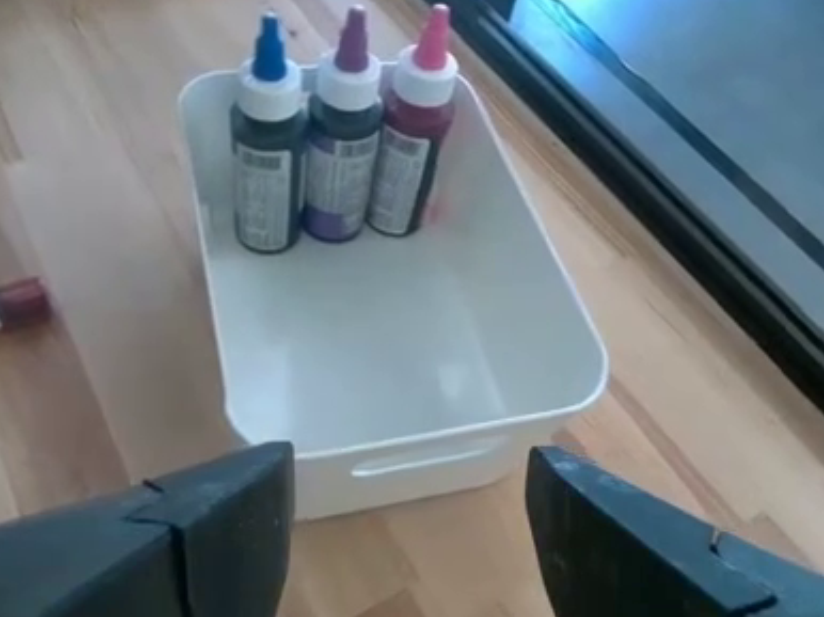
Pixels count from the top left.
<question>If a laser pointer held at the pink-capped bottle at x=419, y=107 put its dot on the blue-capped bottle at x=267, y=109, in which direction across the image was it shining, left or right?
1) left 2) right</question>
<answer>1</answer>
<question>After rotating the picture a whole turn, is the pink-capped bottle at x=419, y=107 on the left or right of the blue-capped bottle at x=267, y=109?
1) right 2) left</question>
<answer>1</answer>
